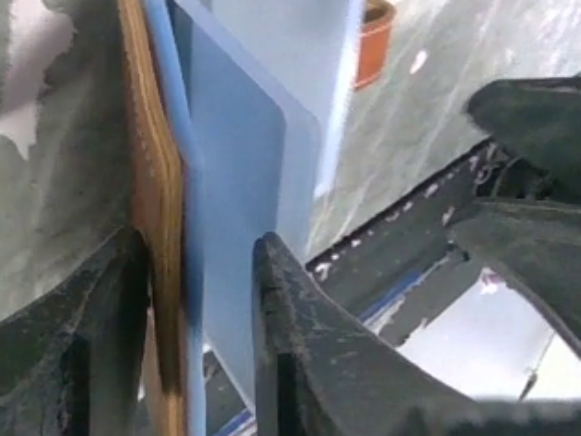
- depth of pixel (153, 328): 15 centimeters
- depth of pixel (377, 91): 29 centimeters
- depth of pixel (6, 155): 17 centimeters
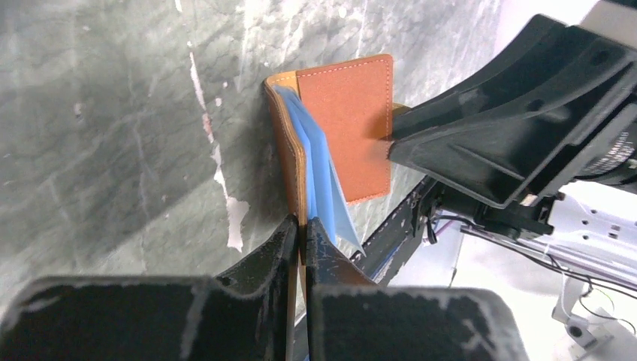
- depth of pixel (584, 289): 74 centimeters
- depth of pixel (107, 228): 13 centimeters
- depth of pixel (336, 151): 21 centimeters
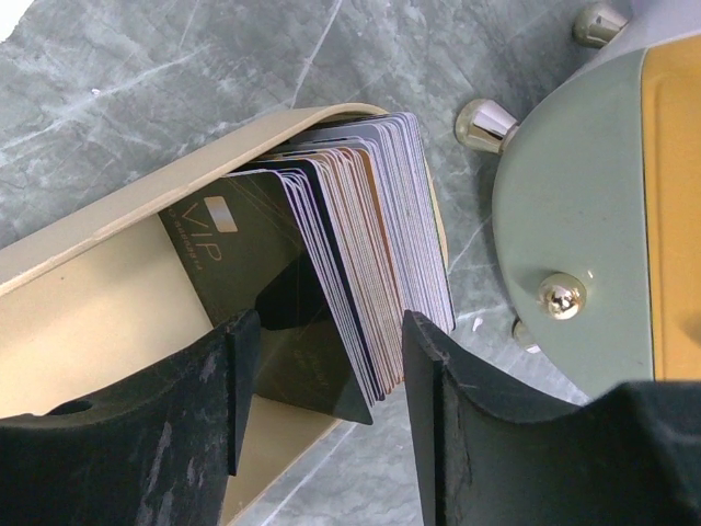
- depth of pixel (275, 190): 12 centimeters
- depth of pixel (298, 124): 14 centimeters
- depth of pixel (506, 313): 32 centimeters
